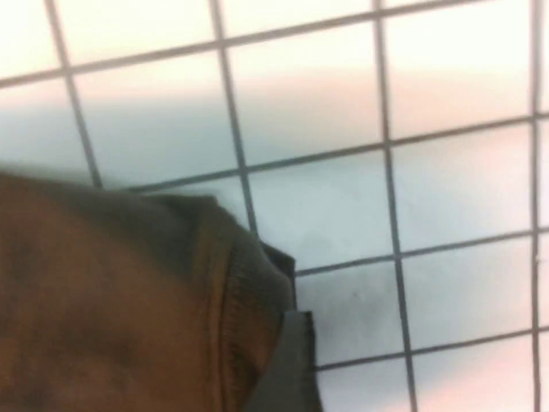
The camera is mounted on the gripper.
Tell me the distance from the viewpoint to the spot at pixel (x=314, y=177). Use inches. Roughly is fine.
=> 8 inches
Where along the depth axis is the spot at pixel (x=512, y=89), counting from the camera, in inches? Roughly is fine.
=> 8 inches
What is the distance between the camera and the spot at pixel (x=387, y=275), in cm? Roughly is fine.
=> 22 centimeters
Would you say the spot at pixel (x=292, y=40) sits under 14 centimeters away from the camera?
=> No
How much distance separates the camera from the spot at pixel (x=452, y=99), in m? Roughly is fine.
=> 0.20 meters
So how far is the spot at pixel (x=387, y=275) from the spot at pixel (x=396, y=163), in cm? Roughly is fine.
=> 5 centimeters
